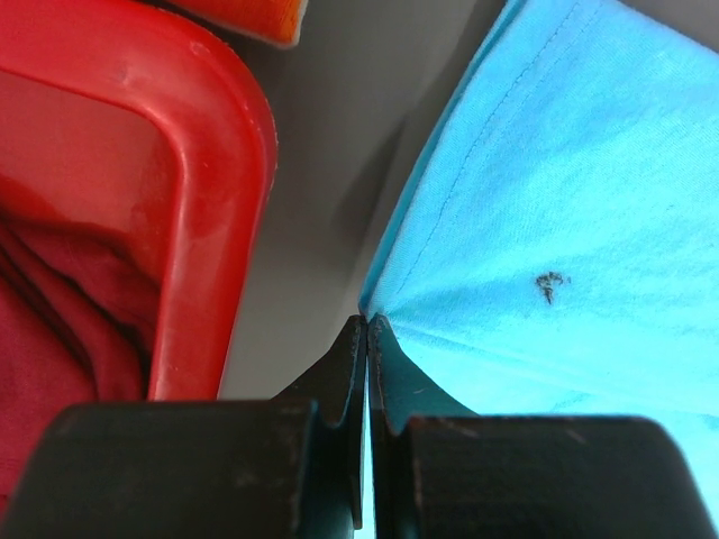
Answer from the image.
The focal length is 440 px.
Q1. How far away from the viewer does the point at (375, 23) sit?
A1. 129 mm

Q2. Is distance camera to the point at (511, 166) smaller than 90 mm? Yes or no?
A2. No

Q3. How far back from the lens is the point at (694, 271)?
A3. 159 mm

